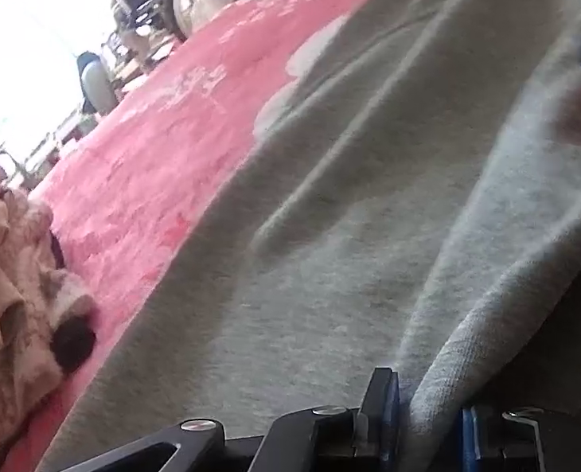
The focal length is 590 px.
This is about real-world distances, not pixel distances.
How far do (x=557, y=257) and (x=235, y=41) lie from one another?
1.934ft

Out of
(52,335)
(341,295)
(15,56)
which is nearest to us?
(341,295)

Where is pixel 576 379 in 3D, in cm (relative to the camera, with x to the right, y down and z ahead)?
(7.7, 4.0, 14.6)

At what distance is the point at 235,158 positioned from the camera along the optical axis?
0.454m

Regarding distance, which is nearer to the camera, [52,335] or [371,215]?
[371,215]

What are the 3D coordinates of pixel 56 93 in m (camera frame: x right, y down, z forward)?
(-1.324, -0.772, 3.089)

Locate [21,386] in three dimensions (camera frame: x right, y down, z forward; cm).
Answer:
(-17.8, 9.3, 35.1)

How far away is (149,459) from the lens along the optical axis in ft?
0.305

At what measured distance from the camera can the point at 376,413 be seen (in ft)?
0.386

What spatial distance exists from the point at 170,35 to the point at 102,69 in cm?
30.7

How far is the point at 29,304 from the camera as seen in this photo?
0.382 meters

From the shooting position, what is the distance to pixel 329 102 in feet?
1.056

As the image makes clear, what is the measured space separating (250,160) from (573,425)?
0.249 metres

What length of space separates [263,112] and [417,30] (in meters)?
0.184

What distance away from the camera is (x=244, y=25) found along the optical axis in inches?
28.00

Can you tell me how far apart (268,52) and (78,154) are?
0.312m

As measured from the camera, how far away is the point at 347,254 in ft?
0.807

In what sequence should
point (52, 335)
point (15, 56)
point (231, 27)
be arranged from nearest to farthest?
point (52, 335)
point (231, 27)
point (15, 56)

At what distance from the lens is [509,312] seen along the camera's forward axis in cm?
13.7

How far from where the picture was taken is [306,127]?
320 mm

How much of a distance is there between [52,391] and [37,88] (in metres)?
3.074

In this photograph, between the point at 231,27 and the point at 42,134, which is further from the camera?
the point at 42,134

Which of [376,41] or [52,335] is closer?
[376,41]
